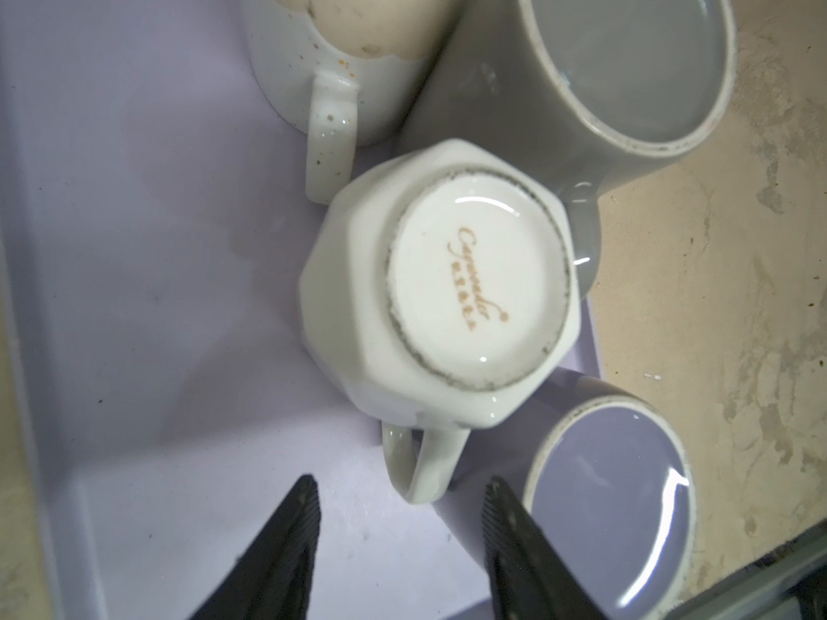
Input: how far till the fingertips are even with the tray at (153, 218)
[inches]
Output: approx. 3.7 inches
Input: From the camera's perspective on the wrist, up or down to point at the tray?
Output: up
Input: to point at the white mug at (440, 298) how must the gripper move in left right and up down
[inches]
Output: 0.3 inches right, 2.1 inches up
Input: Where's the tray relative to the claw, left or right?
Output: left
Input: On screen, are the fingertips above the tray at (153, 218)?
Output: no
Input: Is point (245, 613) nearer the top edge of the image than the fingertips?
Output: no
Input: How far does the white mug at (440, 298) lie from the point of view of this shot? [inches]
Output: approx. 2.9 inches
